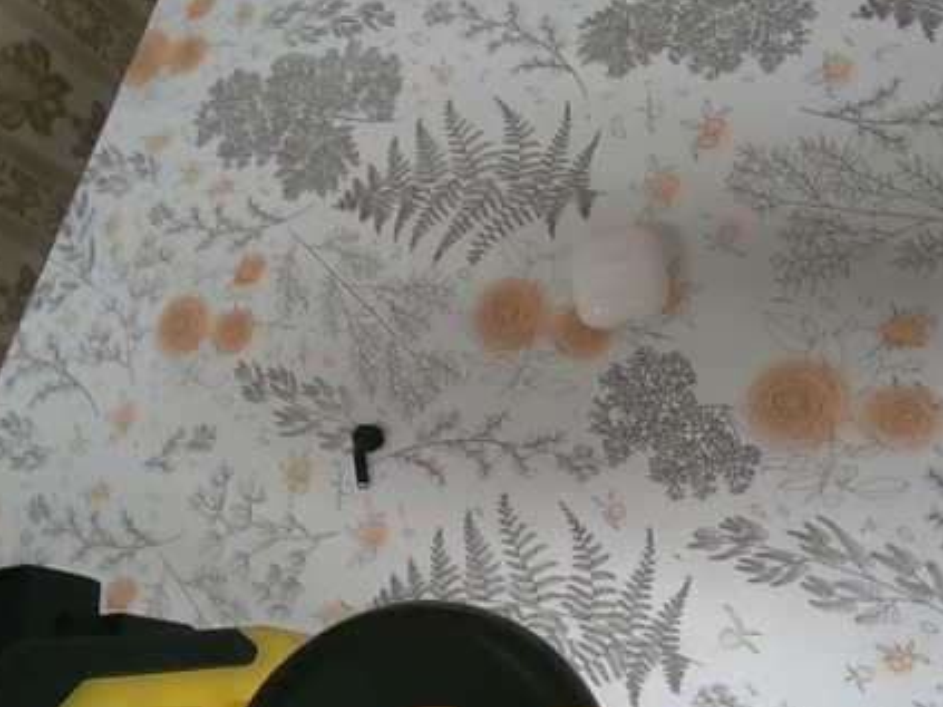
Does the closed white rounded-square box at (x=623, y=277) measure more than 0.85 inches in width?

Yes.

Which horizontal direction must the closed white rounded-square box at (x=623, y=277) itself travel to be centred in the picture?

Left.

